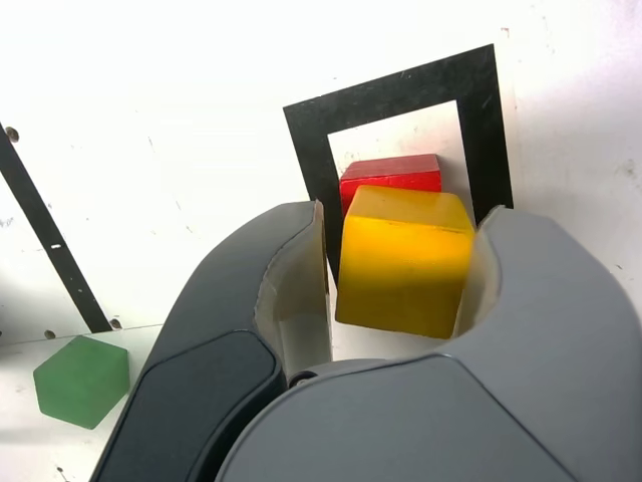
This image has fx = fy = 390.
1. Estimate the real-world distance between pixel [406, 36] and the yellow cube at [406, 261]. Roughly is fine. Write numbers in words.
Eleven centimetres
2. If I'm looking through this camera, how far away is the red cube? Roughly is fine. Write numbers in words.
Sixteen centimetres
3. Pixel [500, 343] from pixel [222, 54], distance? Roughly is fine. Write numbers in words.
Eighteen centimetres
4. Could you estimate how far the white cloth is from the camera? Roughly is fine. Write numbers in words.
Not found
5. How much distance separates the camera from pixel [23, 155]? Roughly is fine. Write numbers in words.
Twenty-four centimetres
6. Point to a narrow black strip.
[50, 242]
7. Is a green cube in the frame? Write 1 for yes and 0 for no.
1
